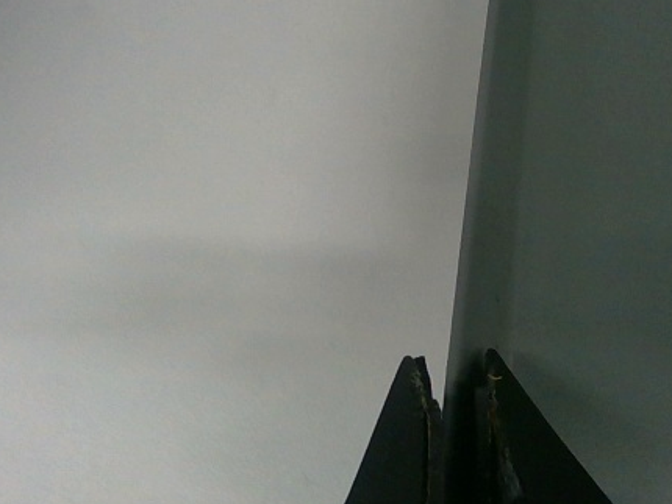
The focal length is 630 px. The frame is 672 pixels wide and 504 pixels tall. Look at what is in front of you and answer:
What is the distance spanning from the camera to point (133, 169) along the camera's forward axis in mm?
220

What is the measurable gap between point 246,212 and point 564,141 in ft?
0.37

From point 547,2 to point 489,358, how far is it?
0.09 metres

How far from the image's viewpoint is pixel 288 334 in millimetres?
187

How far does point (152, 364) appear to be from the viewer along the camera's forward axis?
0.19m

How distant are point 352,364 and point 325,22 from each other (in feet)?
0.41

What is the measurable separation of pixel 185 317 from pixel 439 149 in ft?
0.31

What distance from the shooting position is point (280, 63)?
0.737 feet

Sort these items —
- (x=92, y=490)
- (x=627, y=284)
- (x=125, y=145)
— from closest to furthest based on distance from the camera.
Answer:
(x=627, y=284) < (x=92, y=490) < (x=125, y=145)

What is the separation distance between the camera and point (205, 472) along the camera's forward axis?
177 mm

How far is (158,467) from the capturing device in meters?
0.18

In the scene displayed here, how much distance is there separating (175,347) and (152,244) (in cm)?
3.6

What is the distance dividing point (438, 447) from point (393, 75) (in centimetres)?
15.7

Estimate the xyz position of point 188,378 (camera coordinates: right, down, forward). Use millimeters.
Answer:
(-43, 37, 188)

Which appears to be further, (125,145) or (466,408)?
(125,145)

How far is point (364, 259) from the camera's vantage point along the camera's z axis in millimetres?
191

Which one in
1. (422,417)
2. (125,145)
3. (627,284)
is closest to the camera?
(422,417)

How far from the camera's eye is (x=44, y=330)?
203 mm

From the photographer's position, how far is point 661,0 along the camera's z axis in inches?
4.99

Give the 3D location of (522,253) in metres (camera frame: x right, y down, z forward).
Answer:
(0.035, 0.000, 0.116)

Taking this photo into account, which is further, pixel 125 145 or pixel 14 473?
pixel 125 145

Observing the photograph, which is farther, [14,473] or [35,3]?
[35,3]

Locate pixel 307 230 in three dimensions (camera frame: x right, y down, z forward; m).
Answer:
(-0.009, -0.007, 0.198)
